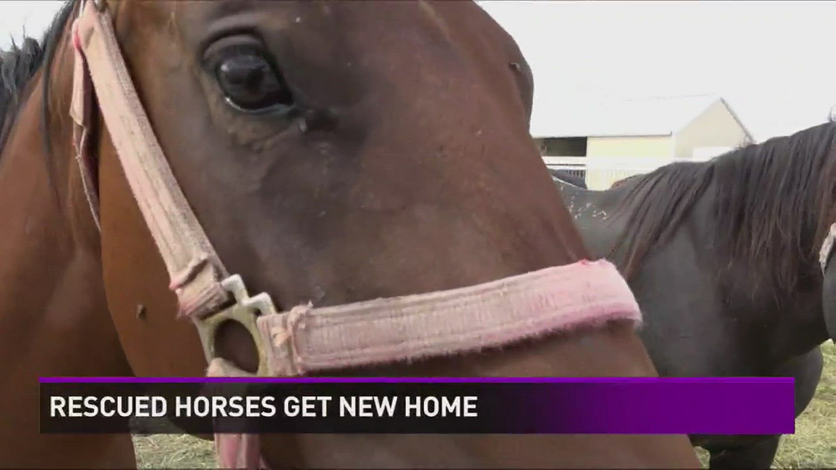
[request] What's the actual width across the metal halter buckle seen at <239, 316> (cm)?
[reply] Something like 5.8 centimeters.
